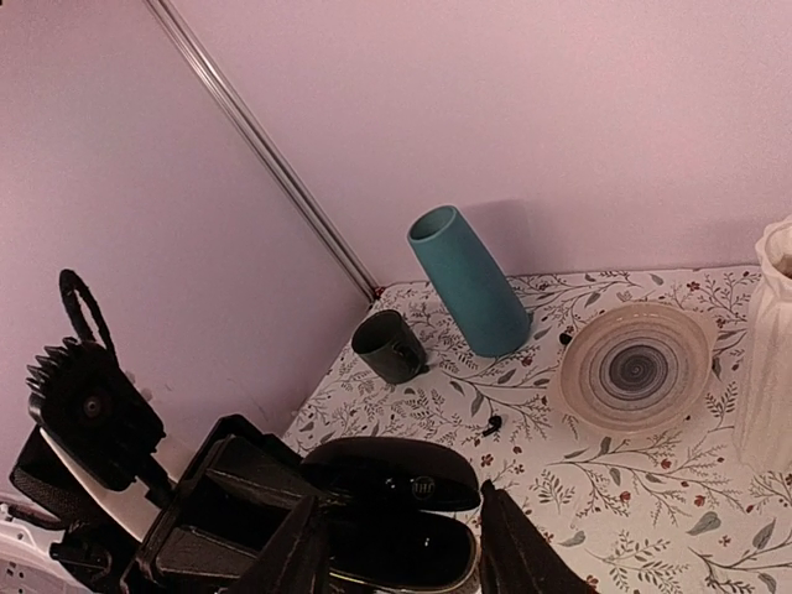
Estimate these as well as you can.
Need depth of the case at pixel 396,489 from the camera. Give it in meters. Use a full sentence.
The case at pixel 396,489 lies at roughly 0.106 meters from the camera.
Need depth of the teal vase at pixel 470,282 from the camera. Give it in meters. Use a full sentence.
The teal vase at pixel 470,282 lies at roughly 0.516 meters from the camera.
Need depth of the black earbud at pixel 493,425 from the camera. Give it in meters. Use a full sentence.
The black earbud at pixel 493,425 lies at roughly 0.502 meters from the camera.
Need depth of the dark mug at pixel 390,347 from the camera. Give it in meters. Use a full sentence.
The dark mug at pixel 390,347 lies at roughly 0.603 meters from the camera.
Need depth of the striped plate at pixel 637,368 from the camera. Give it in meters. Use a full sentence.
The striped plate at pixel 637,368 lies at roughly 0.433 meters from the camera.
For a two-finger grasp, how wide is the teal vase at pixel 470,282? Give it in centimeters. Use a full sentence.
A gripper closing on the teal vase at pixel 470,282 needs an opening of about 8.6 centimeters.
